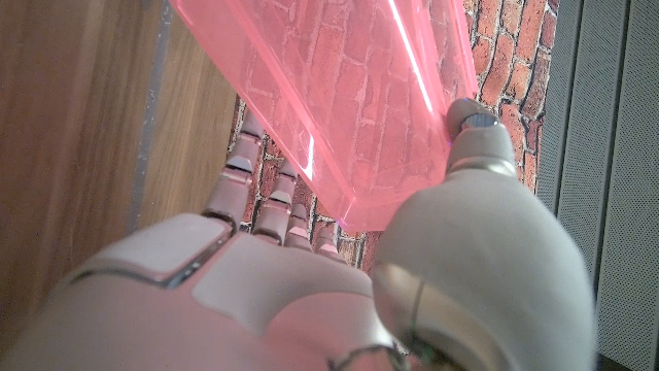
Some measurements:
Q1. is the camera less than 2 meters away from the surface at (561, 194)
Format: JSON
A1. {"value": true}

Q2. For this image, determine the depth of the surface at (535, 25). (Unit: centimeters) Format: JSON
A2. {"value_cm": 65.3}

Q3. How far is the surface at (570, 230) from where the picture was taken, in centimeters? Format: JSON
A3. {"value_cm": 114.2}

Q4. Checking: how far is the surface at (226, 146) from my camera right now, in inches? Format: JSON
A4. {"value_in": 19.7}

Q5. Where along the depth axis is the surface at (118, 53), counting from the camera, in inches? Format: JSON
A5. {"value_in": 8.0}

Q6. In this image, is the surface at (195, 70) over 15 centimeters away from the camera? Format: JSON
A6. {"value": true}

